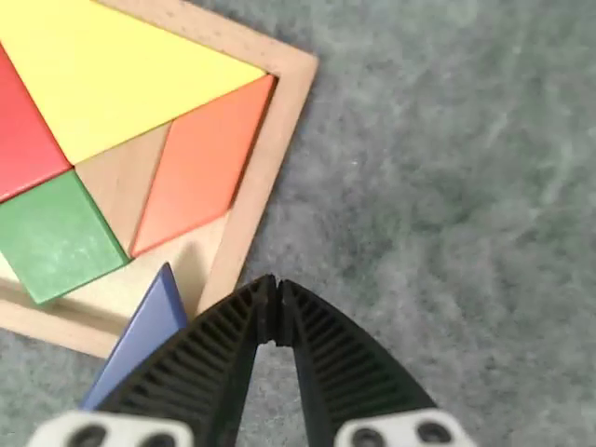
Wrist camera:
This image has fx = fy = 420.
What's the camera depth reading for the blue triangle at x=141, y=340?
About 5.6 in.
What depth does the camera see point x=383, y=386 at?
About 3.4 in.
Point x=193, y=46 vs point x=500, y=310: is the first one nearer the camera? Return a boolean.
True
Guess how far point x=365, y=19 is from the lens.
About 5.4 in.
